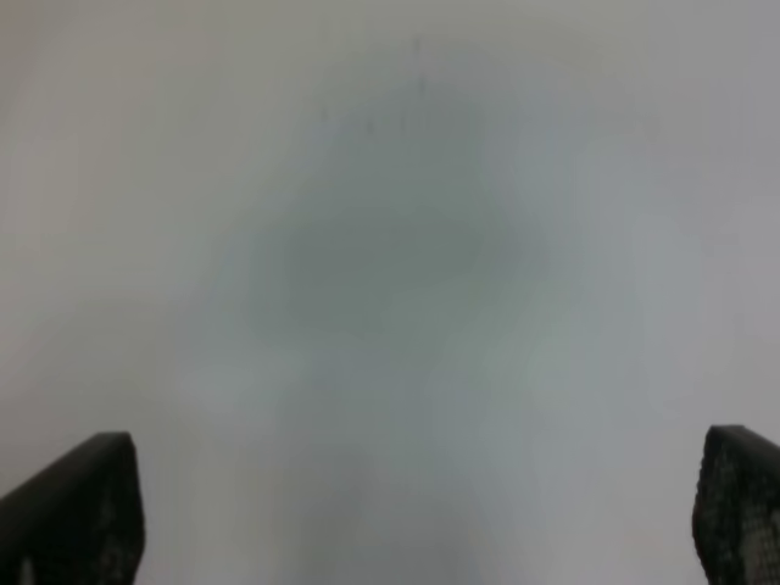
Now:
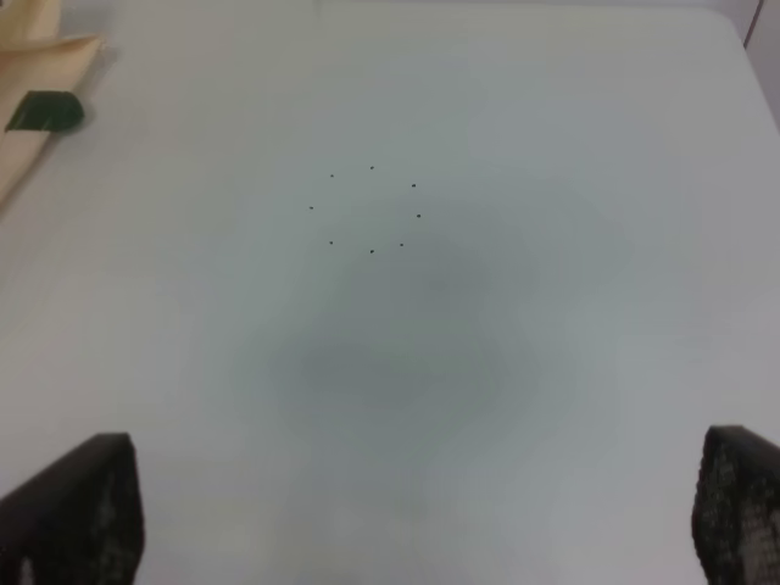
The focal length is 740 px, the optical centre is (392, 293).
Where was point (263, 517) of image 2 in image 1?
[261, 414]
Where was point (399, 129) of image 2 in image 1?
out of view
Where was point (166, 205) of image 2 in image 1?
[138, 61]
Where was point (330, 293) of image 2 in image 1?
[327, 166]
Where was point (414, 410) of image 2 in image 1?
[419, 298]
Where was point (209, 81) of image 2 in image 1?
out of view
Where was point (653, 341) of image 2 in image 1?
[681, 220]
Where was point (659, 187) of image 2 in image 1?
[698, 36]
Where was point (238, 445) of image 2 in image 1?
[231, 338]
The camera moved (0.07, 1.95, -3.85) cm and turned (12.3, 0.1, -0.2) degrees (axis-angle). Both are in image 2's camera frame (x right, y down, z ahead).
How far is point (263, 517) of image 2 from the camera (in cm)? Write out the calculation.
Match in image 1: (261, 414)
Lens distortion: small
Corrected for the turn = (261, 414) rotated by (-12.3, -0.1, 0.2) degrees = (251, 585)
Disparity in y = 585 - 517 = 68 px
Pixels from centre = 585 - 293 = 292 px
Depth = (focal length × move down - pixels from centre × move ahead) / disparity = (740 × 1.95 - 292 × (-3.85)) / 68 = (1443 - (-1124.2)) / 68 = 2567.2 / 68 = 37.8 cm
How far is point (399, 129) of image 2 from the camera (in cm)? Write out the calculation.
Match in image 1: out of view, so can't triangulate
Depth by eye ≈ 57.0 cm
